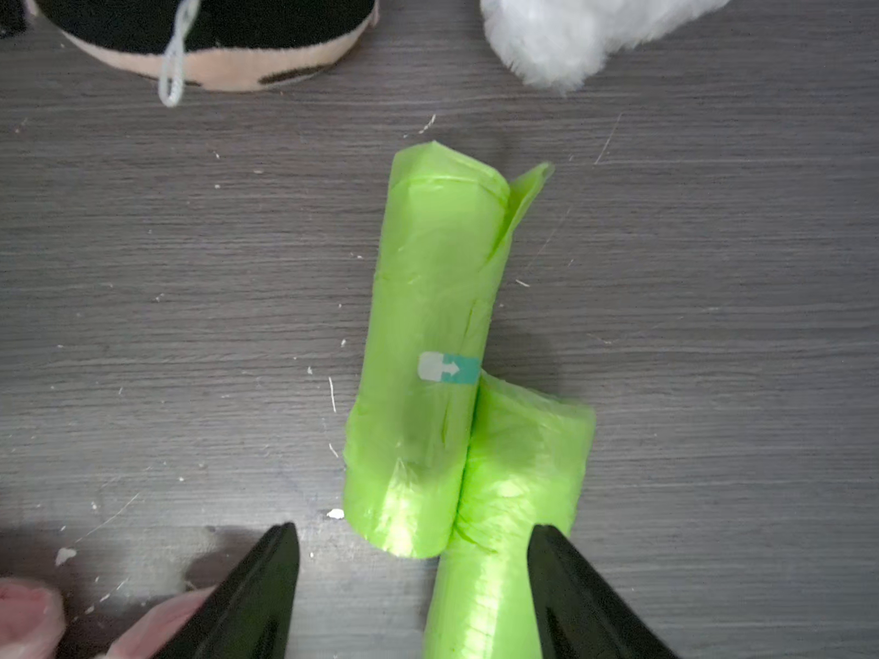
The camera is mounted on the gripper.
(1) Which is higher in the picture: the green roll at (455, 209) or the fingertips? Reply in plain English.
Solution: In the picture, the green roll at (455, 209) appears higher than the fingertips.
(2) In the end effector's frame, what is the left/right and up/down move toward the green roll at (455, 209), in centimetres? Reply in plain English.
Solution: To line the gripper up with the green roll at (455, 209) in its own frame, it should move 1.2 centimetres to the right and 6.5 centimetres up.
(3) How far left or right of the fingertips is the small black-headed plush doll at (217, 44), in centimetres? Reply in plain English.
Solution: The off-center distance of the small black-headed plush doll at (217, 44) from the gripper centerline is 6.7 centimetres to the left.
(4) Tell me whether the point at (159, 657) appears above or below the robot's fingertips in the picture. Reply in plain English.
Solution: In the picture, the point at (159, 657) is below the robot's fingertips.
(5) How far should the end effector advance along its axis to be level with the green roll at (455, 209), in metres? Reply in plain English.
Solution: The fingertips would draw level with the green roll at (455, 209) after a forward move of 0.075 metres.
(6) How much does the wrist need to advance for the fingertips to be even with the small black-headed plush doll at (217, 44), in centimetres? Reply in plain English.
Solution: The forward offset of the small black-headed plush doll at (217, 44) from the gripper's fingertips along the tool axis is 8.3 centimetres.
